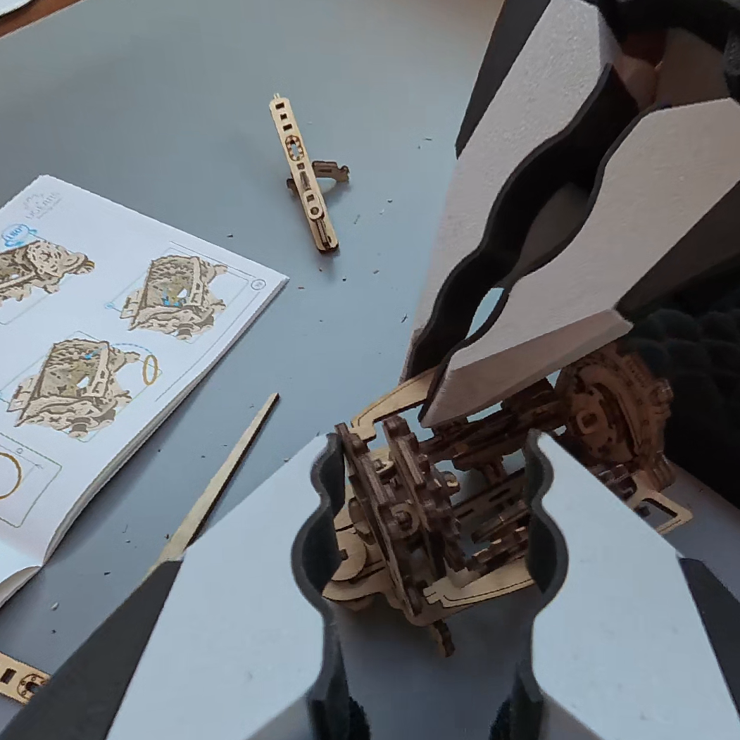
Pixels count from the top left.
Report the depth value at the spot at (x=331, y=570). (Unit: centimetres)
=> 10.6
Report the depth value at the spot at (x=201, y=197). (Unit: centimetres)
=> 31.2
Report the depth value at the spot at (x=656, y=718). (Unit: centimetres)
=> 5.7
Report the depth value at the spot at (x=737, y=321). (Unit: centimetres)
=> 22.2
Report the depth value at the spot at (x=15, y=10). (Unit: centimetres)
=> 42.2
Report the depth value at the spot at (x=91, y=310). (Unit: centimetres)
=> 26.8
